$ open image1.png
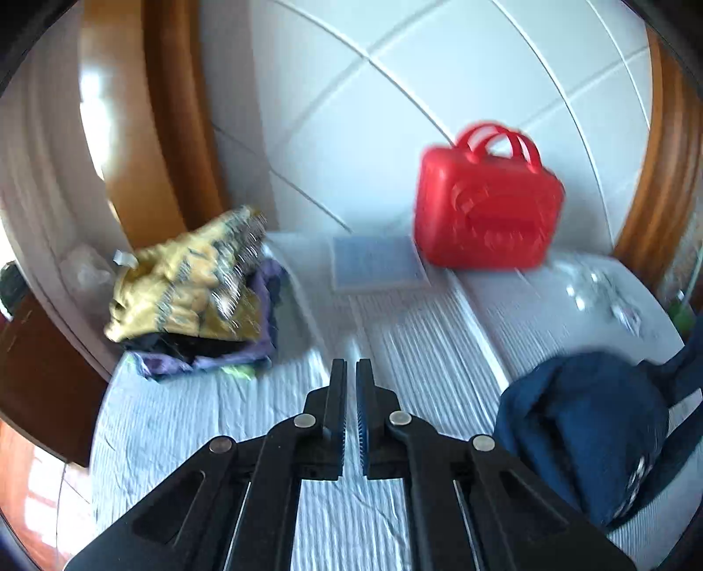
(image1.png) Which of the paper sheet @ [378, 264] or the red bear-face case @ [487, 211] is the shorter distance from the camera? the red bear-face case
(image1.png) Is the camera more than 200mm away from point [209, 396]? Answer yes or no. yes
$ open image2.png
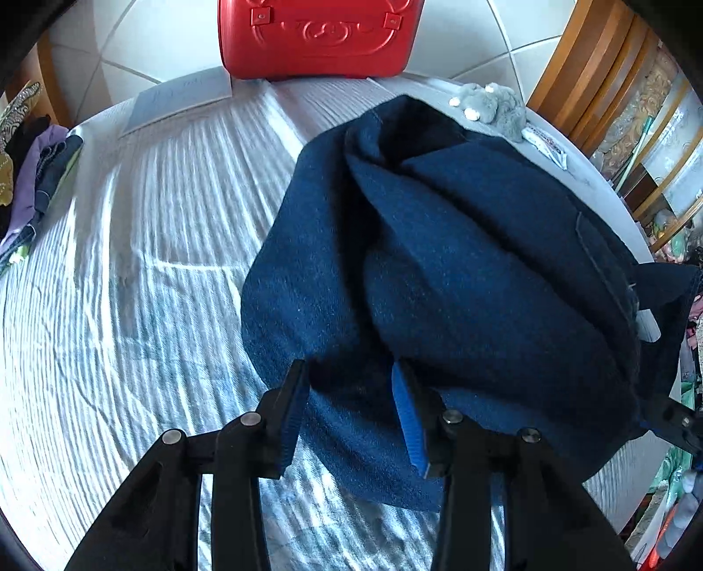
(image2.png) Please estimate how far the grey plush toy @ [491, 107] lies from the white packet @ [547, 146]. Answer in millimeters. 132mm
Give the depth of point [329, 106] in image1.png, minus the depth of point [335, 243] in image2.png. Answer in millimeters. 432mm
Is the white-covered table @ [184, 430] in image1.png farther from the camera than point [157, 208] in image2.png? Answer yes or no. yes
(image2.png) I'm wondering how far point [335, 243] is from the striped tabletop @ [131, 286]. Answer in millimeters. 153mm
